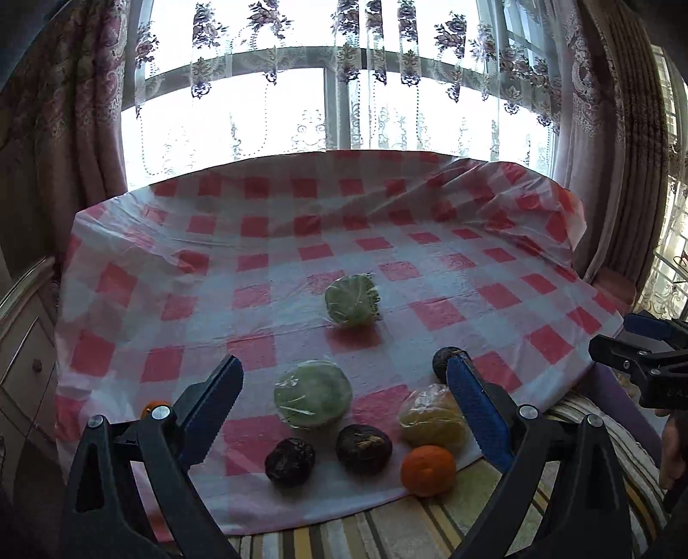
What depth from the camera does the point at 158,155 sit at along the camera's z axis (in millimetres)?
530

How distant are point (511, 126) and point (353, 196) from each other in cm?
75.7

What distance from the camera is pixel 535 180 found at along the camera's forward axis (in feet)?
1.40

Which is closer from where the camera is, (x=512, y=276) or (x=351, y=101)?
(x=512, y=276)

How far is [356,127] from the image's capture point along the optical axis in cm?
66.5

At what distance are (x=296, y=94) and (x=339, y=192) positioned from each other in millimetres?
348

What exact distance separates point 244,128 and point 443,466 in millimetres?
754

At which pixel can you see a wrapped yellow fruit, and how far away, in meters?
(432, 415), 0.170 meters

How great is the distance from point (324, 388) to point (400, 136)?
29.21 inches

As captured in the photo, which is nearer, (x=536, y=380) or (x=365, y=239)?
(x=536, y=380)

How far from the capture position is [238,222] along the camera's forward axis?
51.3cm

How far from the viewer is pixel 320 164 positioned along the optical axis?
0.59 metres

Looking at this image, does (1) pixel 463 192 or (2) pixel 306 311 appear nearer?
(2) pixel 306 311

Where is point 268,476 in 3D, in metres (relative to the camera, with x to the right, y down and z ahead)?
(-0.055, 0.136, 0.147)

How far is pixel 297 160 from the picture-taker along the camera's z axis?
22.66 inches

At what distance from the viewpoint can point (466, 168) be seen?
1.980 feet

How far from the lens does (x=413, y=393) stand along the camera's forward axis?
20.1cm

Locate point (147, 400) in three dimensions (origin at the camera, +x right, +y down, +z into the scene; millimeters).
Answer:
(-209, 121, 201)

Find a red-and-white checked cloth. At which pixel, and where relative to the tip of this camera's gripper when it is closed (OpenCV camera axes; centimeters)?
(301,241), offset (-8.7, -12.3, 39.1)
